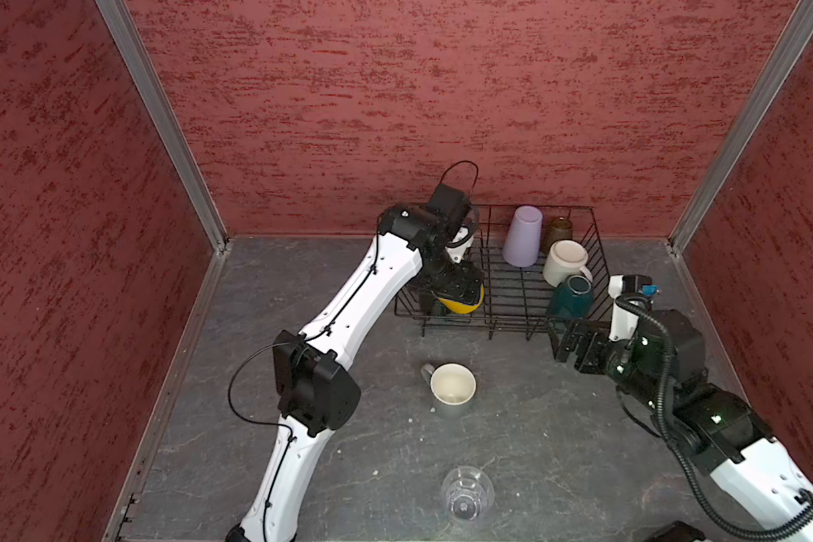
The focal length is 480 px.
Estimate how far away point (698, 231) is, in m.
1.22
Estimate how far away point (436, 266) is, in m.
0.73
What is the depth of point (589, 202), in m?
1.19
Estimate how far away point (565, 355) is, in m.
0.67
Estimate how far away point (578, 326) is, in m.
0.65
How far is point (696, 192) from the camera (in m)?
1.16
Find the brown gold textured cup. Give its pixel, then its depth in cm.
(560, 228), 112.9 cm
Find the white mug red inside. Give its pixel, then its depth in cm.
(566, 258), 106.6 cm
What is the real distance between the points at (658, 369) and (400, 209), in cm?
37.5
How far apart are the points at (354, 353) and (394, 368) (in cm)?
42.0
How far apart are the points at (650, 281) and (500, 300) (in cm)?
47.7
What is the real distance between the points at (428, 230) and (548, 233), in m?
0.60
